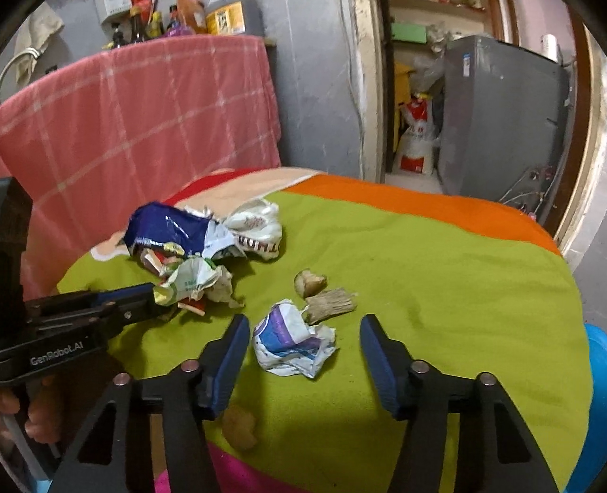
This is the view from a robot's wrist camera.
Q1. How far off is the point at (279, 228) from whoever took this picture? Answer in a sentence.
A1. The point at (279, 228) is at a depth of 18 cm.

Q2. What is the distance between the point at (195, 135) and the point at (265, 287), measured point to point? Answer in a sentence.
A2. The distance separating the point at (195, 135) and the point at (265, 287) is roughly 31 cm.

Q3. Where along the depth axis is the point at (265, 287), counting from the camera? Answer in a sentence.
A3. The point at (265, 287) is at a depth of 17 cm.

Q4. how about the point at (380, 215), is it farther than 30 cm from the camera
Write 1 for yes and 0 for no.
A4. 0

